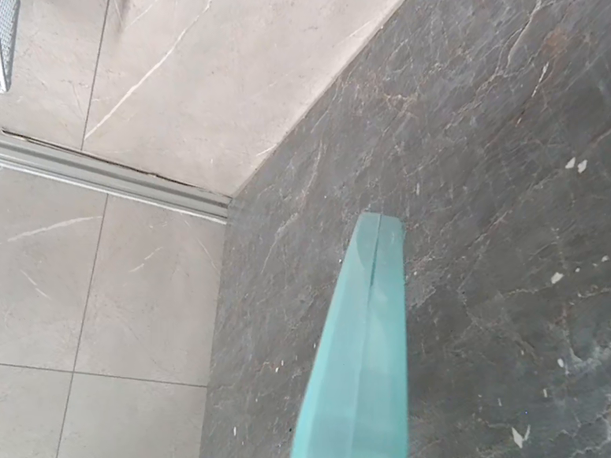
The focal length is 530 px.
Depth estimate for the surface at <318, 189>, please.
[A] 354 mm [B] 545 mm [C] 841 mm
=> B
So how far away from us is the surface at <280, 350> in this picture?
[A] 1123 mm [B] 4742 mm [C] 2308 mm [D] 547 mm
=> D
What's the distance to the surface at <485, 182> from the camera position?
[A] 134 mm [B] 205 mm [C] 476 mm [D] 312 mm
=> D
